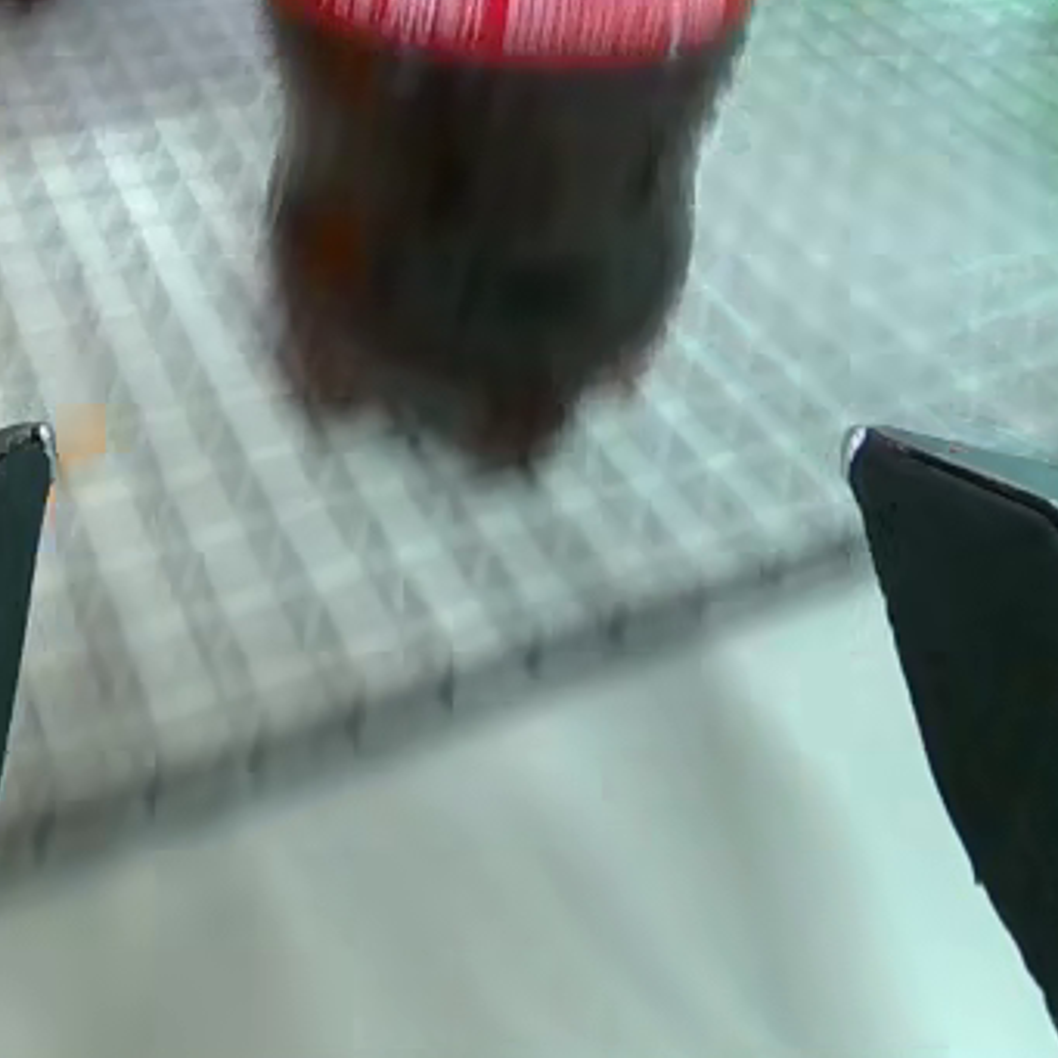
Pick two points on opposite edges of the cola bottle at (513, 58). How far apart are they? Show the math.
Real span ≈ 5.2 cm
Endpoints: (278, 55), (734, 61)
Span in the image = √((734 − 278)² + (61 − 55)²) = 456 px
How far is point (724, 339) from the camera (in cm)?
21.4
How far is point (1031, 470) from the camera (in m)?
0.09
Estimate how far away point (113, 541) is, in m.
0.17
